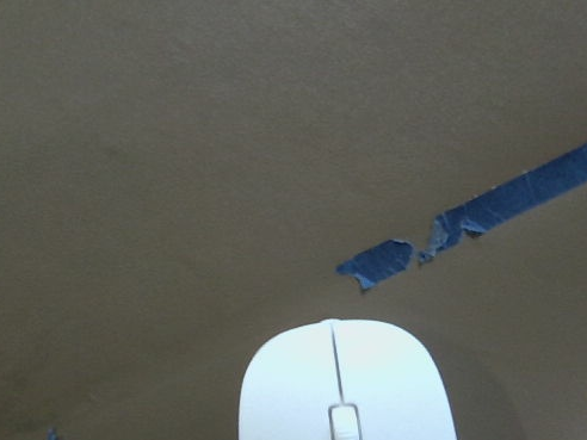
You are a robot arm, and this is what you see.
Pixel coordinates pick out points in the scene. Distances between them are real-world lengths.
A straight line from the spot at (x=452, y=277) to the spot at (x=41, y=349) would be 4.8 inches long.
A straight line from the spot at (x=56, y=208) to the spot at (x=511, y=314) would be 5.3 inches long.
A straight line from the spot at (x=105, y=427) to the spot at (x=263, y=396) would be 2.1 inches long.
